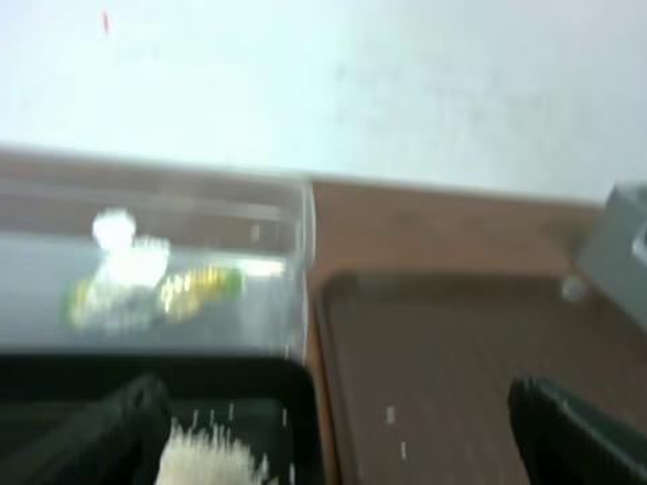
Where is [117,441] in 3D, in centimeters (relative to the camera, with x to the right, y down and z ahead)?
(-3.7, 3.5, 7.8)

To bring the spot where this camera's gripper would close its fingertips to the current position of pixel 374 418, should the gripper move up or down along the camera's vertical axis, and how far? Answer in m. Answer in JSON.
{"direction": "down", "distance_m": 0.083}

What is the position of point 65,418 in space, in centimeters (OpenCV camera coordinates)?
(-15.4, 10.5, 26.4)

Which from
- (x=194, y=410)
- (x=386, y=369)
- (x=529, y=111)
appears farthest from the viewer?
(x=529, y=111)

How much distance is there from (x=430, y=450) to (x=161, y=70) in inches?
19.01

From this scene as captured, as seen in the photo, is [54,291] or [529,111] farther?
[529,111]

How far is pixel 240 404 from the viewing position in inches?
11.26

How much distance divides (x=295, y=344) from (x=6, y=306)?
0.699 feet

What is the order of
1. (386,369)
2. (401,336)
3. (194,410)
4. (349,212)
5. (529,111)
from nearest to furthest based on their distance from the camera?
(194,410) → (386,369) → (401,336) → (349,212) → (529,111)

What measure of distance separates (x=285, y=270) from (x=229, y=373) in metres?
0.134

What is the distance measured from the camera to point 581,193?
65.7cm

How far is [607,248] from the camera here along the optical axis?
1.491 ft

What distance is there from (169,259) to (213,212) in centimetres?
5.5

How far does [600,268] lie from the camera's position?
0.460m

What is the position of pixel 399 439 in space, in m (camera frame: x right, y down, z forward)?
(0.049, 0.127, 0.278)

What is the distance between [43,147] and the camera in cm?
54.7

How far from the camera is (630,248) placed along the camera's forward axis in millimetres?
427

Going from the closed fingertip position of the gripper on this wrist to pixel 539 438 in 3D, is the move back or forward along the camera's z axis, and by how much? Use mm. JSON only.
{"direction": "back", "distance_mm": 19}

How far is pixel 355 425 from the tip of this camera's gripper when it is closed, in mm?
208

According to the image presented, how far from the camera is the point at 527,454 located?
0.081 meters

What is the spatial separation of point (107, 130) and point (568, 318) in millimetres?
557

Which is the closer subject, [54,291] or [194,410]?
[194,410]

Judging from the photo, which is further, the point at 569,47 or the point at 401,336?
the point at 569,47

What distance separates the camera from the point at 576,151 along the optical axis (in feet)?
2.028

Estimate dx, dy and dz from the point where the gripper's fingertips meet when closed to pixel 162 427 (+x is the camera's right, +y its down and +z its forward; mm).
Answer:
(-37, 6, 1)

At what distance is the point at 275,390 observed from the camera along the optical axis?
0.935 ft

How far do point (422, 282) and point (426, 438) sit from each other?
164mm
